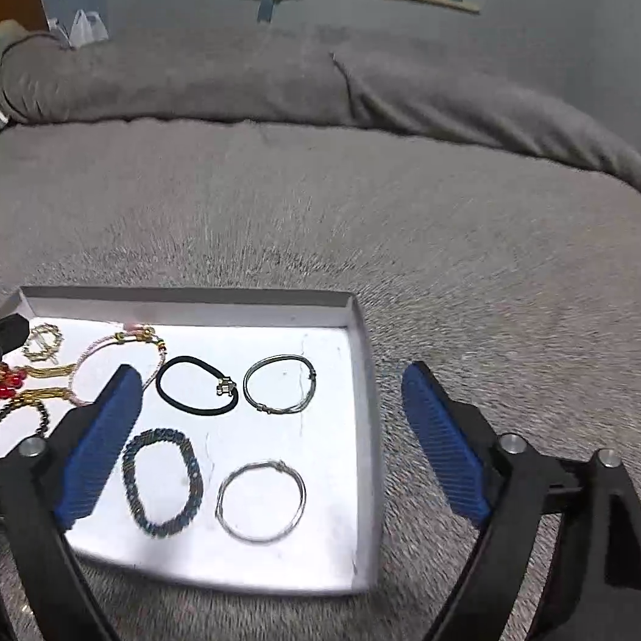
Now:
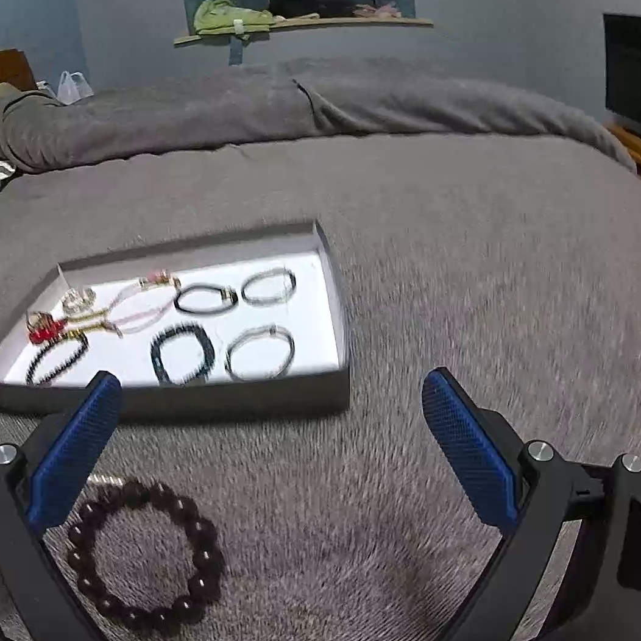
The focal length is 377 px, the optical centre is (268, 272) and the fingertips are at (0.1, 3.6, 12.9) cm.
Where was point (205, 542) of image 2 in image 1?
out of view
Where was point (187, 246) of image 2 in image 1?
[180, 297]
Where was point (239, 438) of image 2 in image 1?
[228, 615]
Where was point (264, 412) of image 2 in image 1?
[261, 594]
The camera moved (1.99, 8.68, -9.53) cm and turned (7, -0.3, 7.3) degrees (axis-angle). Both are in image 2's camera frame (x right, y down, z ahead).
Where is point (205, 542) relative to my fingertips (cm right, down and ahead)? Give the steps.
Same point in image 1: out of view, so can't triangulate
Depth: about 14.1 cm
Right of the camera: about -3.0 cm
Down from the camera: about 12.6 cm
Offset = (right, down, depth) - fingertips = (-3.0, 12.6, 14.1) - (0.1, 3.6, 12.9) = (-3.1, 9.0, 1.2) cm
Would the fingertips close on that exact spot? no
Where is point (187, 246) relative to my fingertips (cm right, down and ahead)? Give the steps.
Same point in image 1: (180, 297)
Lens distortion: small
With the camera's turn undone = (180, 297) rotated by (-7, 0.3, -7.3) degrees = (187, 355)
Parallax in y = 355 - 246 = 109 px
Pixels from centre = 355 - 272 = 83 px
Depth = (focal length * move down - pixels from centre * move ahead) / parallax = (377 * 8.68 - 83 * (-9.53)) / 109 = (3272.36 - (-790.99)) / 109 = 4063.35 / 109 = 37.3 cm
Right of the camera: about -8.2 cm
Down from the camera: about -2.6 cm
Offset = (right, down, depth) - fingertips = (-8.2, -2.6, 37.3) - (0.1, 3.6, 12.9) = (-8.3, -6.2, 24.4) cm
Would the fingertips close on that exact spot? no
